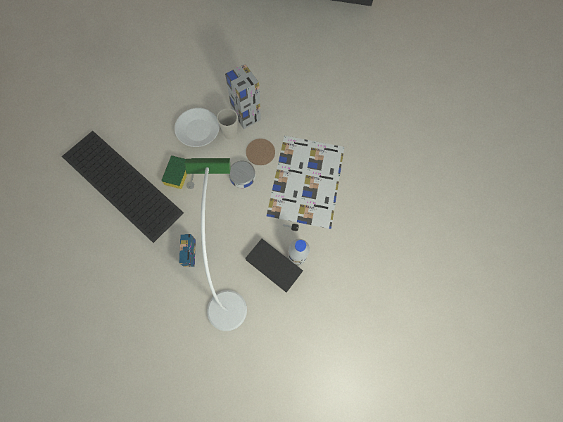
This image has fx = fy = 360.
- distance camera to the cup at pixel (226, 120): 120.9 cm
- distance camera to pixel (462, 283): 110.7 cm
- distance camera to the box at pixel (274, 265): 107.0 cm
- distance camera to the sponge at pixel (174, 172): 115.7 cm
